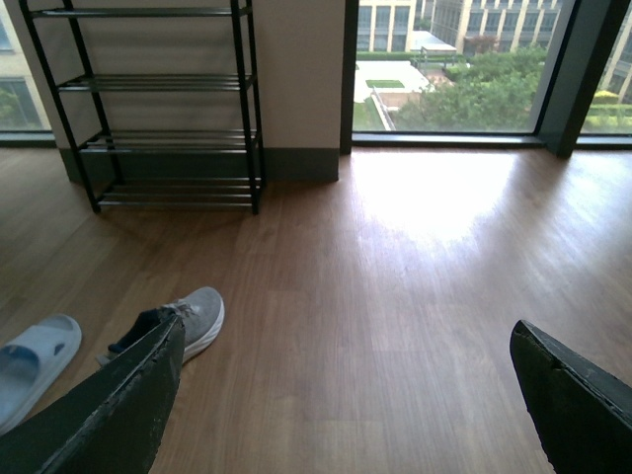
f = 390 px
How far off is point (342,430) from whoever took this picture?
It's 59.9 cm away.
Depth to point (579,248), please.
The camera is 99.4 cm from point (579,248).
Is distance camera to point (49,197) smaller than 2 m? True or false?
True.
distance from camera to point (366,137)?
Point (366,137) sits about 158.6 cm away.
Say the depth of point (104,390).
7.1 cm or so.
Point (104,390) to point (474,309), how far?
Roughly 83.1 cm.
